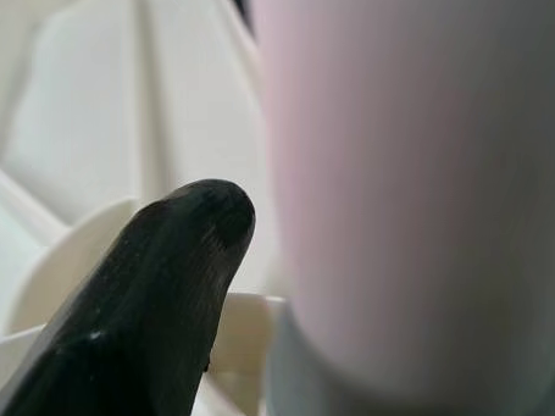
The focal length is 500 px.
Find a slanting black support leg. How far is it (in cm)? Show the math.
Location: (150, 279)
Endpoints: (74, 294), (198, 383)
Apparent size = √((198 - 74)² + (383 - 294)²) = 153 px
True size ≈ 1.9 cm
Depth = focal length × true size / apparent size = 500 × 1.9 / 153 = 6.2 cm
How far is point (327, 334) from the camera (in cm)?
6.8
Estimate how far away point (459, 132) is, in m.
0.044
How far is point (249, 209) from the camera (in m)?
0.088
